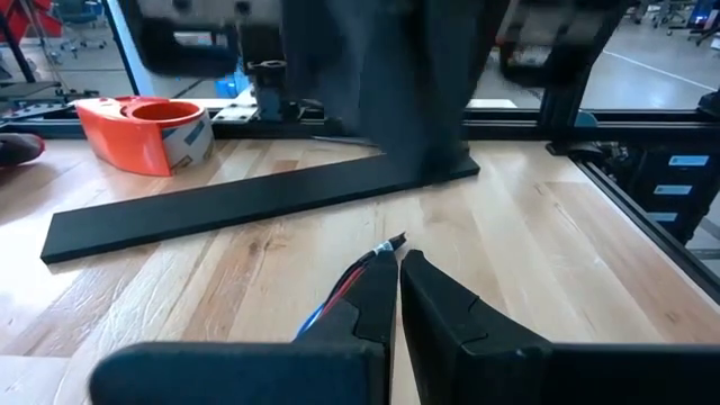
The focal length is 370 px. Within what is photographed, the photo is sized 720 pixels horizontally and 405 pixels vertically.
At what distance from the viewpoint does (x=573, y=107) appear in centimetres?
43.3

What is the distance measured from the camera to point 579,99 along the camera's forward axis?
428 mm

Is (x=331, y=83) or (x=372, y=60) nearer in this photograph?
(x=372, y=60)

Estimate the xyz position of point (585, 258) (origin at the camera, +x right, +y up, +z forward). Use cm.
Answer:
(17.2, -4.1, 27.8)

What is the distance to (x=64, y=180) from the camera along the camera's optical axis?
39.6cm

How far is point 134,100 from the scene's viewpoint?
42.9cm

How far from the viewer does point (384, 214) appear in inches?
13.07

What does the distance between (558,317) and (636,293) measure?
0.07 metres

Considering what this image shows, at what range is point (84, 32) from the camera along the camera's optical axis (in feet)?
13.02

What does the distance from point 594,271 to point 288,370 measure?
0.29 meters

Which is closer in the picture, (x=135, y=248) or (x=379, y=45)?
(x=379, y=45)

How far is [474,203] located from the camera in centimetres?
34.5

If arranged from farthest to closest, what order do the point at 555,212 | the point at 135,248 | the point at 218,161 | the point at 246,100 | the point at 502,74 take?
the point at 246,100 > the point at 218,161 > the point at 555,212 > the point at 135,248 > the point at 502,74

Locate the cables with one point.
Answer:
[350, 276]

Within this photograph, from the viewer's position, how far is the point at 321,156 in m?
0.43

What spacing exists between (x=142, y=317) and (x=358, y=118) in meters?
0.21

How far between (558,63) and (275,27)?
4.76 inches

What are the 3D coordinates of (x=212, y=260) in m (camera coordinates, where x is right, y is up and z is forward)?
(-0.116, -0.043, 0.280)
